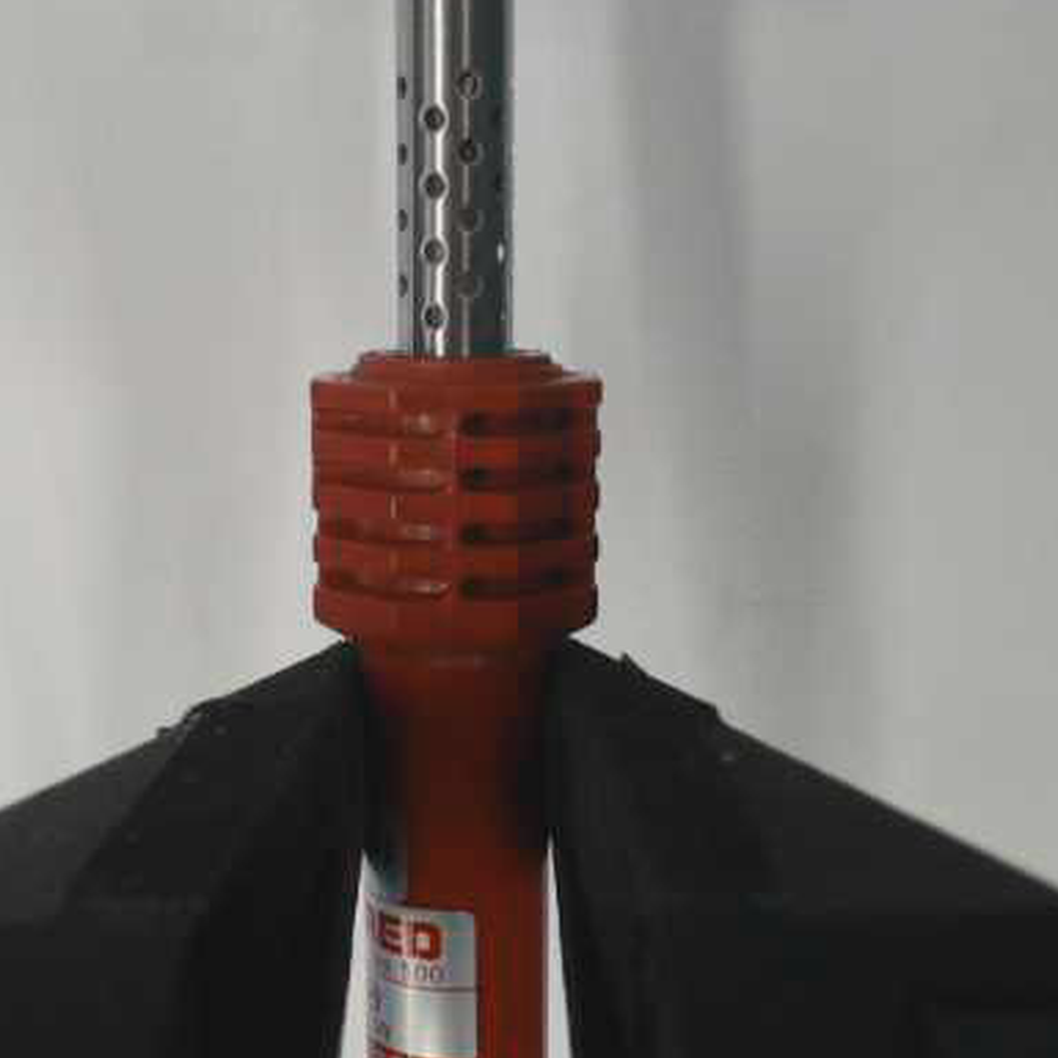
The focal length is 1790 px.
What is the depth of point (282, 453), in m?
0.207
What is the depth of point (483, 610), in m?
0.147
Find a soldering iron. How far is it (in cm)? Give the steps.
Position in the image: (453, 753)
Opposite edges: (315, 570), (593, 570)
Size in pixels = 593 - 315 = 278 px
Physical size ≈ 2.4 cm
Distance = focal length * physical size / size in pixels = 1790 * 2.4 / 278 = 15.5 cm
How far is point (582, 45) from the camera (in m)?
0.190
